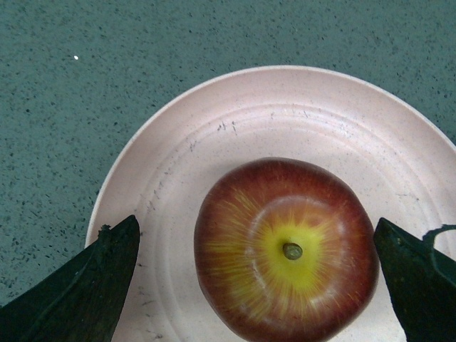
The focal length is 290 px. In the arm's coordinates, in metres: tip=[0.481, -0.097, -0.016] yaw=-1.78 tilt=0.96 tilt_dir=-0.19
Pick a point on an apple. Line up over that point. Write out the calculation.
Apple: at (287, 259)
Going straight down, the gripper lands at: (256, 227)
Offset right in the image: about 0.011 m
Offset up in the image: about -0.011 m
Image right, in the arm's axes = (cos(yaw), sin(yaw)) = (cos(-1.78), sin(-1.78)) = (-0.208, -0.978)
Image up, in the arm's axes = (-sin(yaw), cos(yaw)) = (0.978, -0.208)
Move = offset right * image right + offset up * image up = 0.011 * (-0.208, -0.978) + (-0.011) * (0.978, -0.208) = (-0.013, -0.008) m
New position = tip + move = (0.481, -0.097) + (-0.013, -0.008) = (0.468, -0.105) m
Distance to move = sqrt((-0.013)^2 + (-0.008)^2) = 0.015 m
Lined up before moving (within 0.02 m)? 0.015 < 0.02, so yes
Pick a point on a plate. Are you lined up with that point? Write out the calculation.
Plate: at (328, 119)
Going straight down, the gripper lands at: (256, 227)
Offset right in the image: about 0.056 m
Offset up in the image: about 0.091 m
Image right, in the arm's axes = (cos(yaw), sin(yaw)) = (cos(-1.78), sin(-1.78)) = (-0.208, -0.978)
Image up, in the arm's axes = (-sin(yaw), cos(yaw)) = (0.978, -0.208)
Move = offset right * image right + offset up * image up = 0.056 * (-0.208, -0.978) + 0.091 * (0.978, -0.208) = (0.077, -0.074) m
New position = tip + move = (0.481, -0.097) + (0.077, -0.074) = (0.558, -0.171) m
Distance to move = sqrt(0.077^2 + (-0.074)^2) = 0.107 m
Lined up (within 0.02 m)? 0.107 >= 0.02, so no
